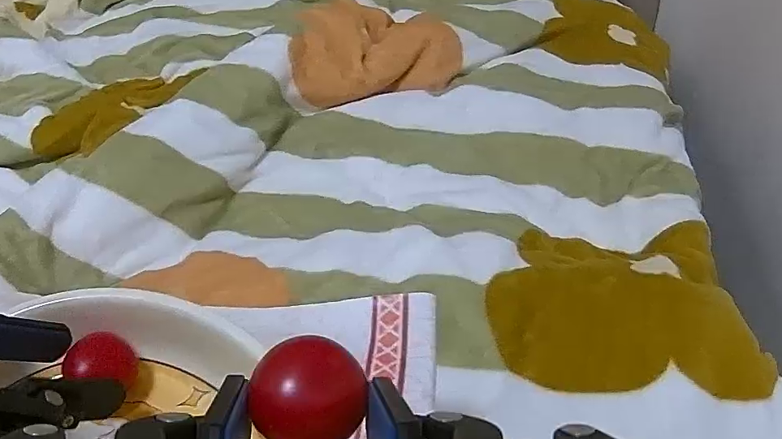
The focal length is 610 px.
Input: If the plate at pixel 215,328 were knocked straight sideways toward the farther of the photo's left and right edges, which edge would it head for, right or left? Format: JSON
Output: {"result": "right"}
Input: To grab the plate at pixel 215,328, should the gripper move toward the left or right side of the image? Format: JSON
Output: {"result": "left"}
